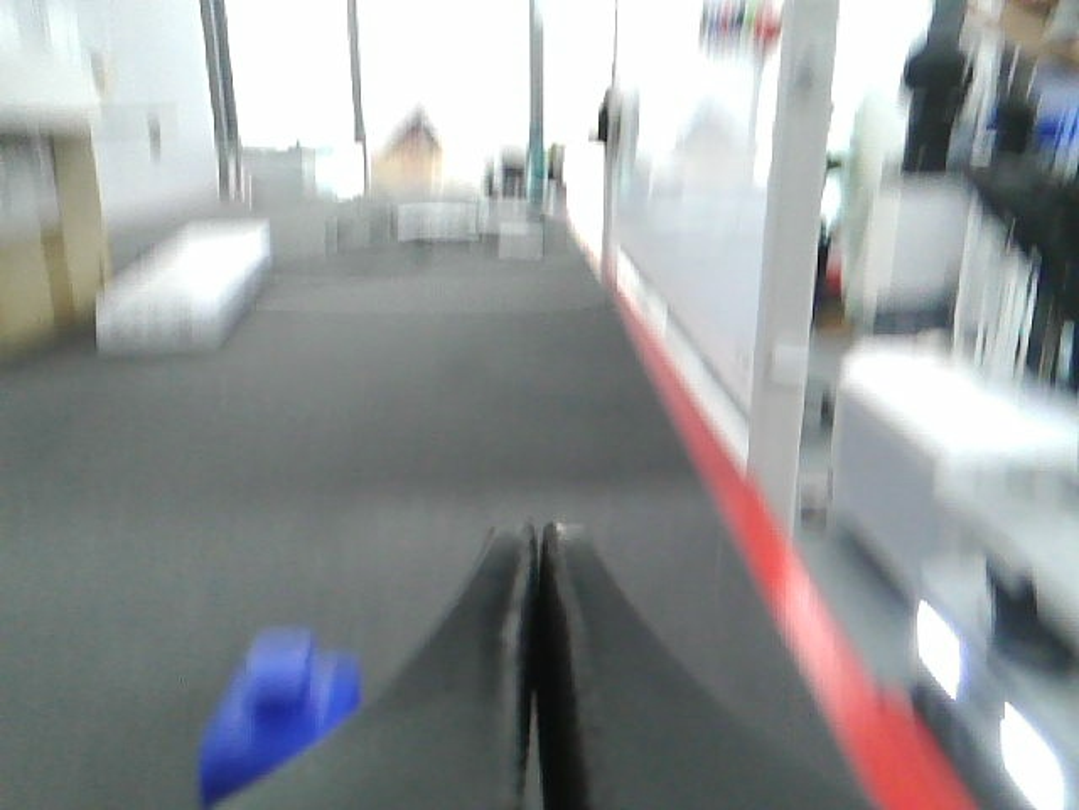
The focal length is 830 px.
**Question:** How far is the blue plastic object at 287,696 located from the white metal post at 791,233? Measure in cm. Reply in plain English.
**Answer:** I'd say 47.5cm.

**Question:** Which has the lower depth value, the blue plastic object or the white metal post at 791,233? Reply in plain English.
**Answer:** That would be the blue plastic object.

